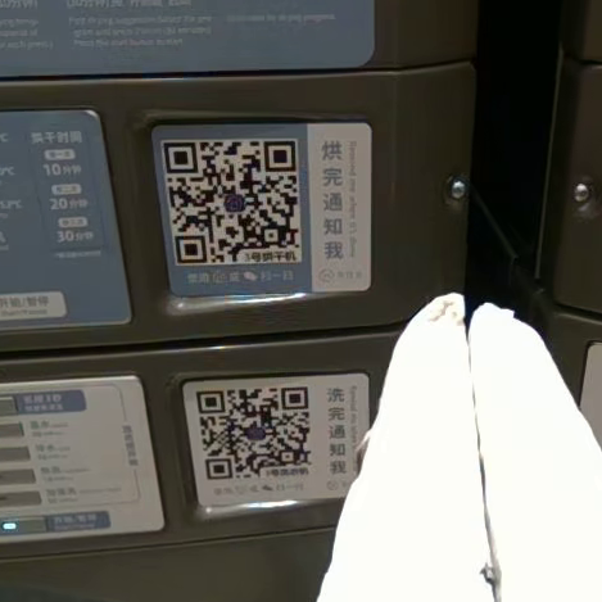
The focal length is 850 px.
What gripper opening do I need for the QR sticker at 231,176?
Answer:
6.4 centimetres
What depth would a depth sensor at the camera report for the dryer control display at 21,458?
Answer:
45.4 centimetres
